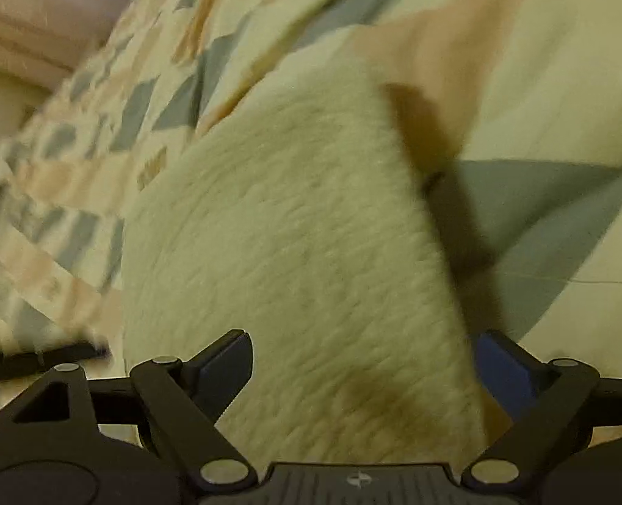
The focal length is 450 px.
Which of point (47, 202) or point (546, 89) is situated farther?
point (47, 202)

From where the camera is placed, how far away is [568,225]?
0.18 metres

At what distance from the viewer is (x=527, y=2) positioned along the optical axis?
212 mm

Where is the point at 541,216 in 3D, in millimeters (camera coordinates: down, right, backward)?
(-17, 109, -197)

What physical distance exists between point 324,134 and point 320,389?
127 mm

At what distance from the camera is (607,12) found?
174 mm

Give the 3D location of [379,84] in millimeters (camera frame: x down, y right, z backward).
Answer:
(-91, 36, -233)

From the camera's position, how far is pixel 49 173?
1093 millimetres

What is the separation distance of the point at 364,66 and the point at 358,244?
10.8cm

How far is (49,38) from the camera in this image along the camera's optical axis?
177.1 centimetres

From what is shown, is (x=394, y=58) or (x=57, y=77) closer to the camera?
(x=394, y=58)

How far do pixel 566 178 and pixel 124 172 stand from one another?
2.172 feet

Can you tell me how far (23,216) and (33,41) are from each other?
1.18 m

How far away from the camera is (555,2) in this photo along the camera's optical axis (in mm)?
197

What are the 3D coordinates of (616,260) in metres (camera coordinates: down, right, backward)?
(0.004, 0.128, -0.161)

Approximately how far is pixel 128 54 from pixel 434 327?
100.8cm

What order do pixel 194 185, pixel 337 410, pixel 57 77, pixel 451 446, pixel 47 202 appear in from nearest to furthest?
pixel 451 446 → pixel 337 410 → pixel 194 185 → pixel 47 202 → pixel 57 77

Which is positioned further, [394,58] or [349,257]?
[394,58]

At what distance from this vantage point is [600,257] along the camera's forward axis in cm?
16.8

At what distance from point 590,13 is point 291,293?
21.1cm

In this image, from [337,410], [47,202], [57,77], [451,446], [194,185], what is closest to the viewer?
[451,446]

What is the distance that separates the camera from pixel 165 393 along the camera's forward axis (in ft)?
0.26

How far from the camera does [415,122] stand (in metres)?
0.26
